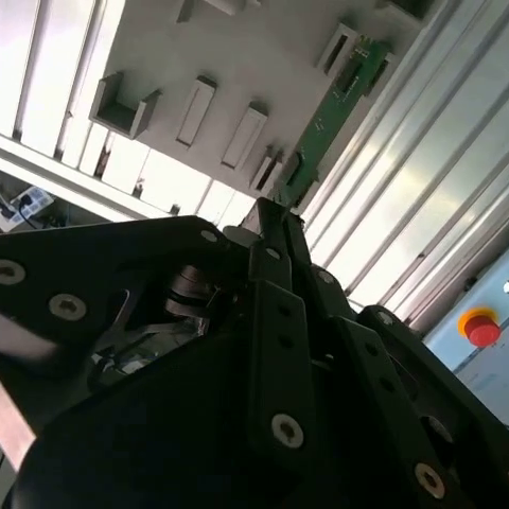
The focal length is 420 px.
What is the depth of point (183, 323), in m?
0.114
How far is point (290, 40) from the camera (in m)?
0.322
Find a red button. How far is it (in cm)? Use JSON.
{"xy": [483, 331], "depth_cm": 38.7}
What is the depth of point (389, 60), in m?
0.304
